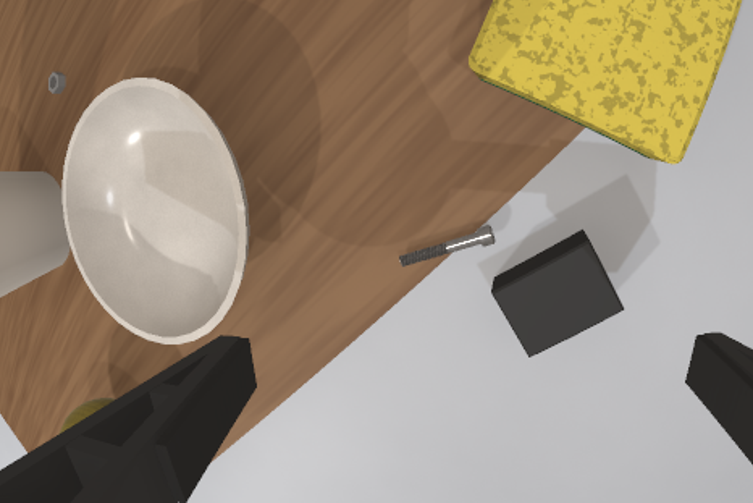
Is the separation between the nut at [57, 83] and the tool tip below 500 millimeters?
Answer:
yep
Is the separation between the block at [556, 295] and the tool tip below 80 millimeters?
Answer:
yep
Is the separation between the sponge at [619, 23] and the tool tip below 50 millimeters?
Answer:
nope
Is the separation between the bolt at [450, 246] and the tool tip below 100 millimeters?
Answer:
yep
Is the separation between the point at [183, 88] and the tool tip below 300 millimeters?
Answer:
yep
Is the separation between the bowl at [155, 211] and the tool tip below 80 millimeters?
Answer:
nope
